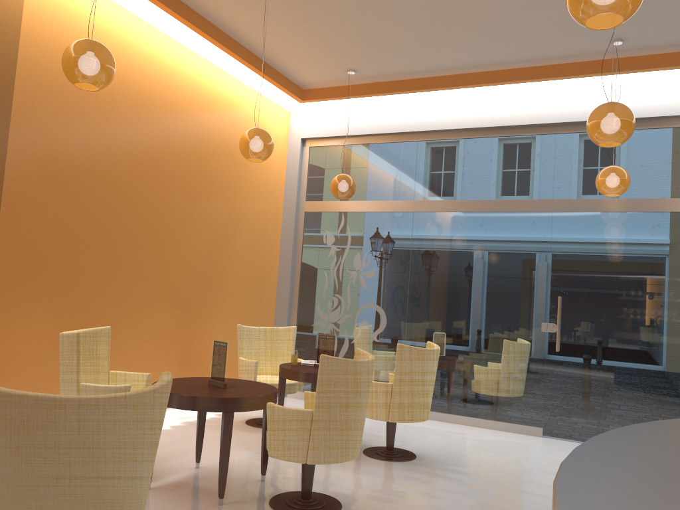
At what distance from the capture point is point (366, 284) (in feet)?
24.7

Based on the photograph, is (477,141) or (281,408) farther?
(477,141)

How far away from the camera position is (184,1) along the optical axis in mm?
5465

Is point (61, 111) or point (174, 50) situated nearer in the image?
point (61, 111)

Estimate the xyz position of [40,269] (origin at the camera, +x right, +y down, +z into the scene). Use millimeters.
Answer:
(-2399, 120, 4712)

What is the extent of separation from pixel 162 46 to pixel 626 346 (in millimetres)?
5675

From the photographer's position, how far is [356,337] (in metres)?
7.50

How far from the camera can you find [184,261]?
6.27 m

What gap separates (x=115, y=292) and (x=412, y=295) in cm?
348

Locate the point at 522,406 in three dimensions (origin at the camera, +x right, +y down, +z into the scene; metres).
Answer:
(2.04, 1.69, 6.58)

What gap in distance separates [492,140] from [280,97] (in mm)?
2717

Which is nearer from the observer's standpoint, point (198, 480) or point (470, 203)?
point (198, 480)

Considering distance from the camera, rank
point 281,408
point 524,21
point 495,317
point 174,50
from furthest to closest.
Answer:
point 495,317 > point 174,50 > point 524,21 > point 281,408

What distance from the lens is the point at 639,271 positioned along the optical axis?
6.21 m

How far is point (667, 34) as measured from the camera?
17.9 feet

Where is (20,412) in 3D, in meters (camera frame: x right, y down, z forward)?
(-1.00, 0.49, 1.83)

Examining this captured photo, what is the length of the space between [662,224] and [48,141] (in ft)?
19.4

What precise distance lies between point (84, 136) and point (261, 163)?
2.78m

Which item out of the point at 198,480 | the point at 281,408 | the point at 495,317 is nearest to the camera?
the point at 281,408

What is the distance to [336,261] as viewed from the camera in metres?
7.73

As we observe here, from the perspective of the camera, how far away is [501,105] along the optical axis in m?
6.91

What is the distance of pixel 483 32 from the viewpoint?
18.5ft

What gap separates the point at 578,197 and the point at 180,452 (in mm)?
4868
